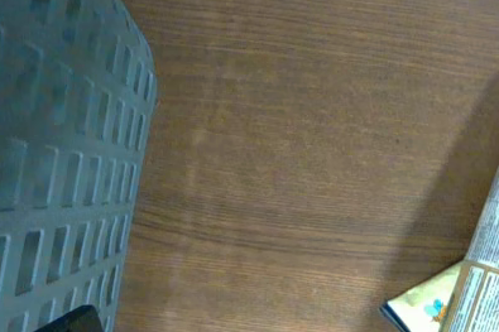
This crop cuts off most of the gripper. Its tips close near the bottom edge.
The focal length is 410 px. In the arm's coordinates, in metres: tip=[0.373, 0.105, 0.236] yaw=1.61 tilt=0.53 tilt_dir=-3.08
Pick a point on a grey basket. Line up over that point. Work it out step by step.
Grey basket: at (30, 78)
Where the gripper would land: (311, 244)
Offset right in the picture ~ -0.112 m
Offset up in the picture ~ 0.079 m
Picture right, in the arm's axes = (cos(yaw), sin(yaw)) = (cos(1.61), sin(1.61)) = (-0.039, 0.999)
Picture up, in the arm's axes = (-sin(yaw), cos(yaw)) = (-0.999, -0.039)
Move = offset right * picture right + offset up * picture up = -0.112 * (-0.039, 0.999) + 0.079 * (-0.999, -0.039) = (-0.075, -0.115) m
Goal = tip + move = (0.373, 0.105) + (-0.075, -0.115) = (0.298, -0.010) m
Distance to move = sqrt((-0.075)**2 + (-0.115)**2) = 0.137 m
Lined up already (within 0.02 m)? 0.137 >= 0.02, so no
